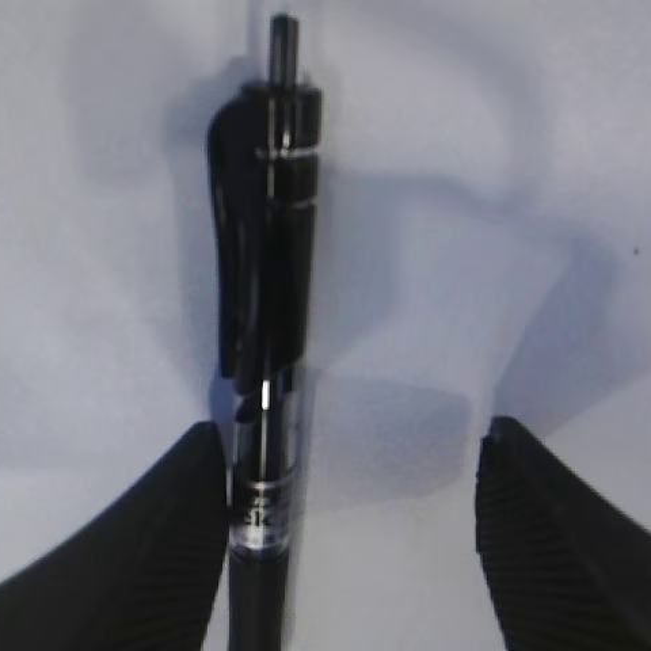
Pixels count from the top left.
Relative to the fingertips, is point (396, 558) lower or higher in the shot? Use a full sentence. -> Point (396, 558) is lower in the shot.
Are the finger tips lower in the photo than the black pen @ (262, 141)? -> Yes.
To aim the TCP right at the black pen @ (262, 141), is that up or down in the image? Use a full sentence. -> In the wrist camera frame, the gripper points at the black pen @ (262, 141) by going up.
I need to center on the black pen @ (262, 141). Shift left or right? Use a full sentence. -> Measured against the claw, the black pen @ (262, 141) lies left.
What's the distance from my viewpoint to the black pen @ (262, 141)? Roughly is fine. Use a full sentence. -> The black pen @ (262, 141) lies at roughly 0.09 m from the camera.
